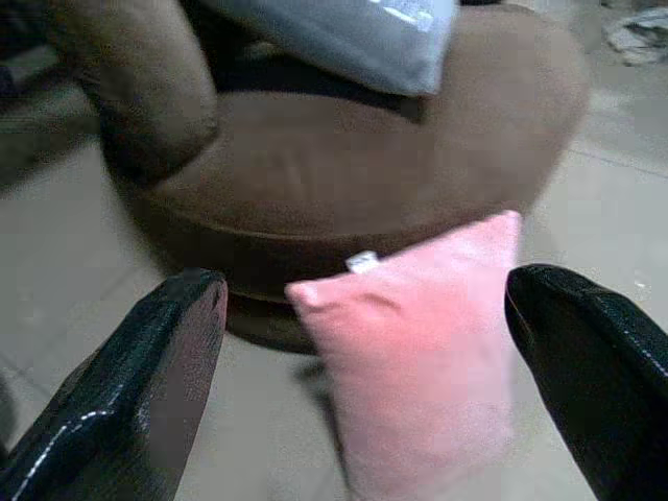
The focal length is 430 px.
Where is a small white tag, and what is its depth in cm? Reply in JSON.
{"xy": [365, 261], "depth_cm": 48.1}
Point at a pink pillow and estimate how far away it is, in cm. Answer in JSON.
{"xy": [411, 336], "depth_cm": 46.1}
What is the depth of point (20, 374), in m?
0.80
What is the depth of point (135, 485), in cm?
6.2
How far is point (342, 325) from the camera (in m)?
0.46
